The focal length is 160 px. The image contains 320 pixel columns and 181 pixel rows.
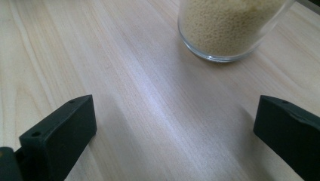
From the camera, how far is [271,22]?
0.418 feet

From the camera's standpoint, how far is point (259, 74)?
0.168m

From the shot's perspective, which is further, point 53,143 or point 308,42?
point 308,42

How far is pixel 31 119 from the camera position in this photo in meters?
0.141

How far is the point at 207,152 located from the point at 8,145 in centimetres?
15.3

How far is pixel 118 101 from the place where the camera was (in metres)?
0.151

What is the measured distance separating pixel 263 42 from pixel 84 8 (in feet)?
0.731

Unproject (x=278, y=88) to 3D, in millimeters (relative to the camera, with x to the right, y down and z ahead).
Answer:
(118, -2, 161)

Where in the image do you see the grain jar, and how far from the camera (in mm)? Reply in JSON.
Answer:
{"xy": [230, 26], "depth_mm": 128}

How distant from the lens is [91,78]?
6.35 inches

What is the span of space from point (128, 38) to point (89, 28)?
50 millimetres

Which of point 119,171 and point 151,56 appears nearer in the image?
point 119,171

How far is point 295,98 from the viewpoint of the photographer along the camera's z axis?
157 mm

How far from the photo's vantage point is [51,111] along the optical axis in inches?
5.67

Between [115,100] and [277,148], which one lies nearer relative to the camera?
[277,148]

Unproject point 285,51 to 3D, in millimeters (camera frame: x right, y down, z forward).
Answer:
(142, -45, 184)

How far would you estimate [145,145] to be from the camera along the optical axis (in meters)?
0.134

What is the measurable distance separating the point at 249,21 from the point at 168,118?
9.9 centimetres
